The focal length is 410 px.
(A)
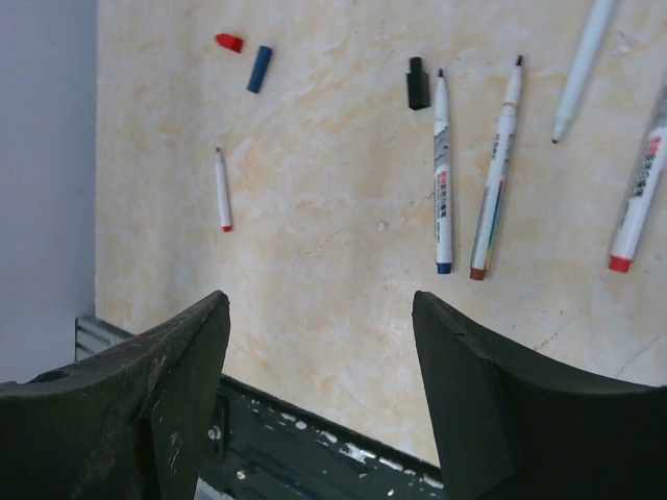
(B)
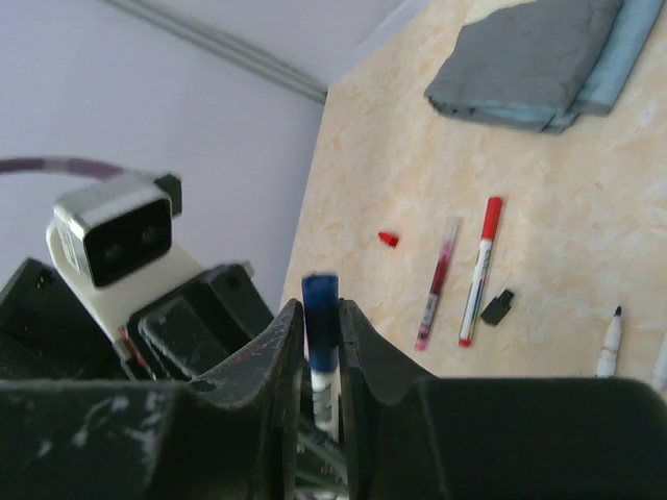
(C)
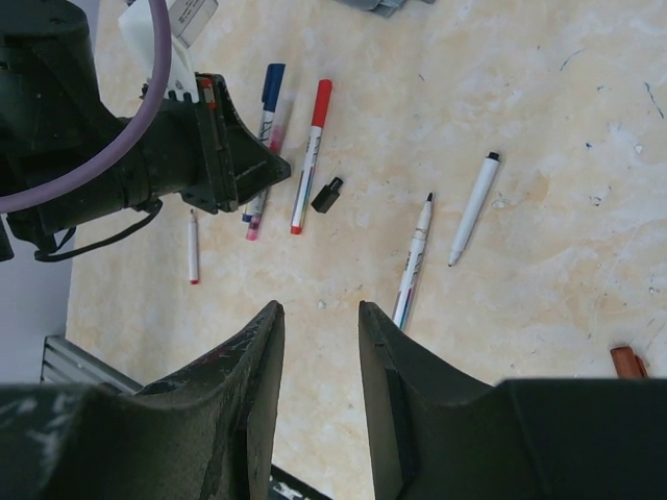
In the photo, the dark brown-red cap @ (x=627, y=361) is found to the right of the gripper.
